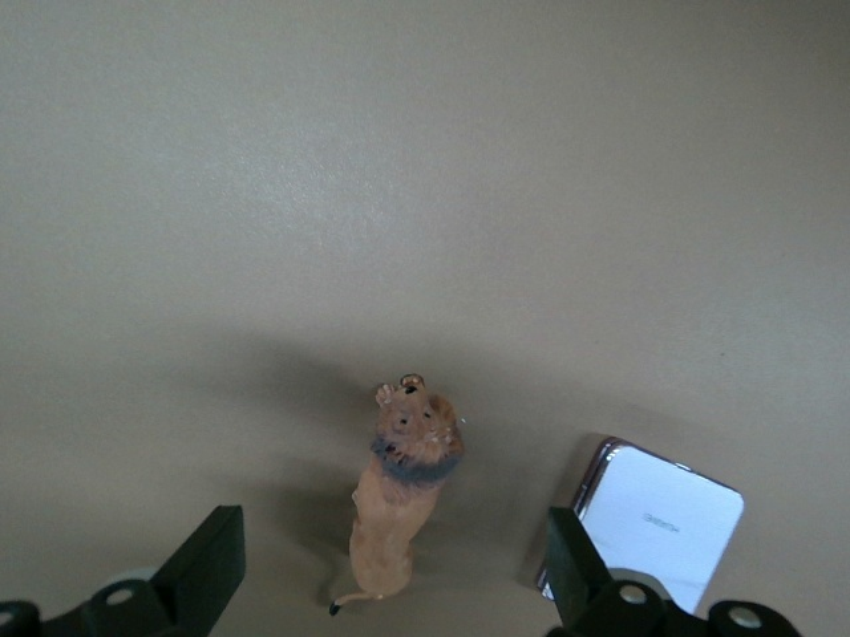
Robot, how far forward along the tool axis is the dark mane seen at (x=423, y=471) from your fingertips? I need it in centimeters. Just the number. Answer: 1.8
